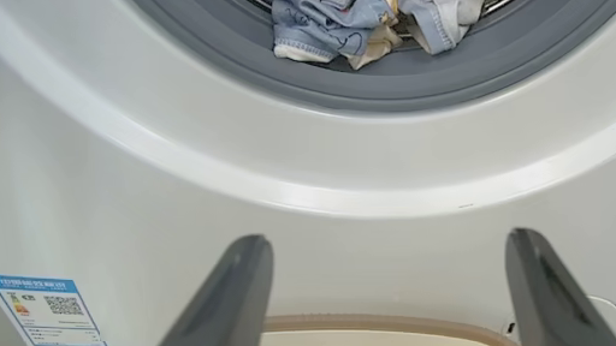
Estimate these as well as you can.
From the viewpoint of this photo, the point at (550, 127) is 35 centimetres away.
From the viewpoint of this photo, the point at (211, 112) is 37 centimetres away.
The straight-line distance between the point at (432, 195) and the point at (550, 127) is 9 centimetres.
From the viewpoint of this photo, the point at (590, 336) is 8 centimetres away.
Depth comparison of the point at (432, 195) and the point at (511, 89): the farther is the point at (432, 195).
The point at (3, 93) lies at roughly 35 centimetres from the camera.
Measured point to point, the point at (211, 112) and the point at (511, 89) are 18 centimetres apart.
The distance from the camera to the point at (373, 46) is 36 centimetres.
